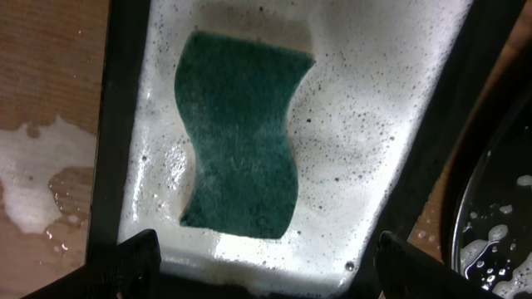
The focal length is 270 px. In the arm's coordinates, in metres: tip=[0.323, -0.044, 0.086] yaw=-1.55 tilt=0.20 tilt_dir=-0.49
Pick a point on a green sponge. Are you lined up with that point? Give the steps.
Green sponge: pixel (242, 142)
Going straight down, the gripper lands at: (254, 164)
Offset right in the picture ≈ -0.008 m
Offset up in the picture ≈ 0.015 m
Picture right, in the arm's axes = (cos(yaw), sin(yaw)) = (cos(-1.55), sin(-1.55)) = (0.021, -1.000)
Picture up, in the arm's axes = (-sin(yaw), cos(yaw)) = (1.000, 0.021)
Move = offset right * picture right + offset up * picture up = -0.008 * (0.021, -1.000) + 0.015 * (1.000, 0.021) = (0.015, 0.008) m
New position = tip + move = (0.323, -0.044) + (0.015, 0.008) = (0.338, -0.036) m
Length of the move = sqrt(0.015^2 + 0.008^2) = 0.017 m
Lined up (within 0.02 m)? 0.017 < 0.02, so yes
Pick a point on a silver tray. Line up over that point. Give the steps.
Silver tray: pixel (366, 124)
Going straight down, the gripper lands at: (254, 164)
Offset right in the picture ≈ 0.073 m
Offset up in the picture ≈ 0.026 m
Picture right, in the arm's axes = (cos(yaw), sin(yaw)) = (cos(-1.55), sin(-1.55)) = (0.021, -1.000)
Picture up, in the arm's axes = (-sin(yaw), cos(yaw)) = (1.000, 0.021)
Move = offset right * picture right + offset up * picture up = 0.073 * (0.021, -1.000) + 0.026 * (1.000, 0.021) = (0.028, -0.072) m
New position = tip + move = (0.323, -0.044) + (0.028, -0.072) = (0.351, -0.116) m
Length of the move = sqrt(0.028^2 + (-0.072)^2) = 0.077 m
Lined up already (within 0.02 m)? 0.077 >= 0.02, so no
